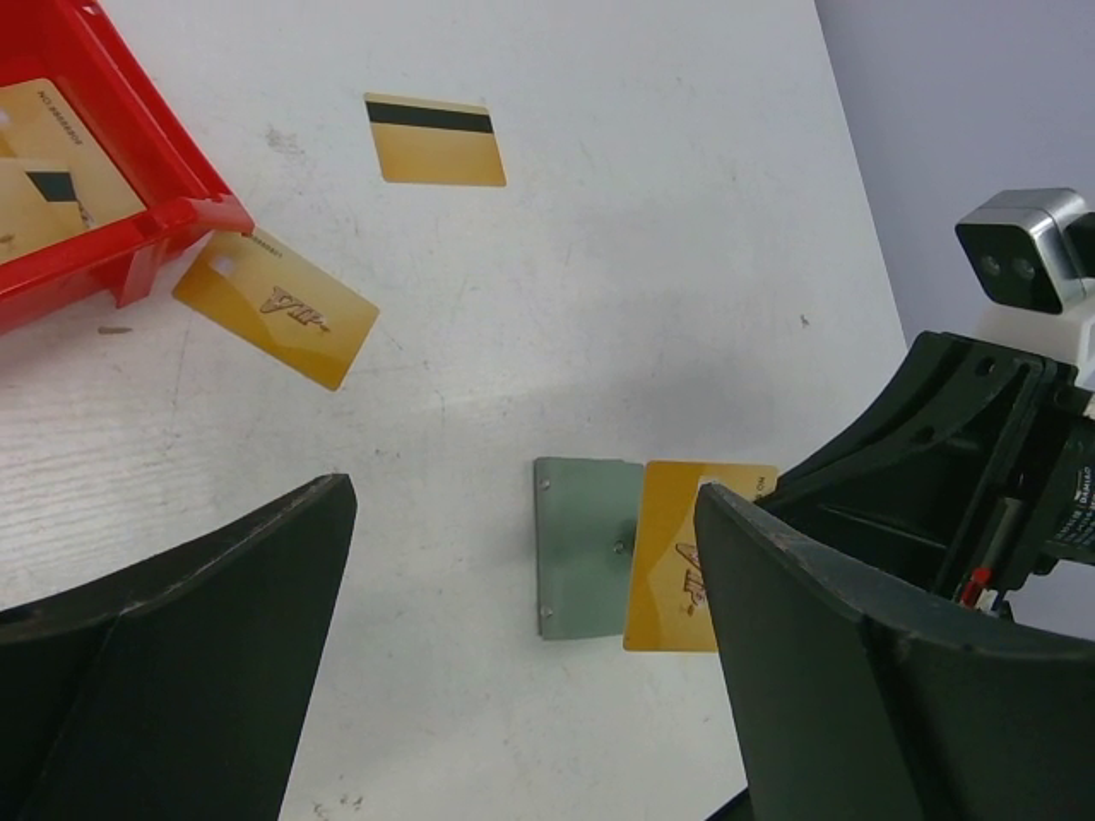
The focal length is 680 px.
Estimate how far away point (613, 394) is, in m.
0.45
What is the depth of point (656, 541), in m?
0.27
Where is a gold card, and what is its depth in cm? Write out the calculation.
Location: (248, 283)
Opposite edges: (200, 253), (358, 348)
Size in the image = sqrt((358 - 200)^2 + (348 - 253)^2) = 184 px
Physical size: about 8.4 cm
Depth = focal length * physical size / size in the image = 680 * 8.4 / 184 = 31.0 cm
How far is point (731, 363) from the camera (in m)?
0.53
